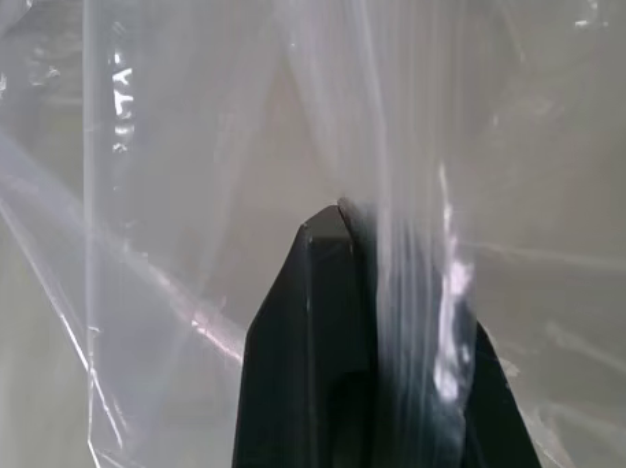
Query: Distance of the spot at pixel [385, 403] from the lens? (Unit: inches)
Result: ~2.6 in
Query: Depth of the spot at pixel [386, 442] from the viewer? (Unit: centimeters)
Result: ~6.9 cm
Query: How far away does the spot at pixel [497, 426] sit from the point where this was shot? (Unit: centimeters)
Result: ~6.4 cm
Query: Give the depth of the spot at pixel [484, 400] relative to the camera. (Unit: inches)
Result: ~2.5 in
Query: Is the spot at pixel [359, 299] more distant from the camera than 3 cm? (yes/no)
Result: yes
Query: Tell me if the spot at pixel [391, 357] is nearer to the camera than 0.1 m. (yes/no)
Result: yes
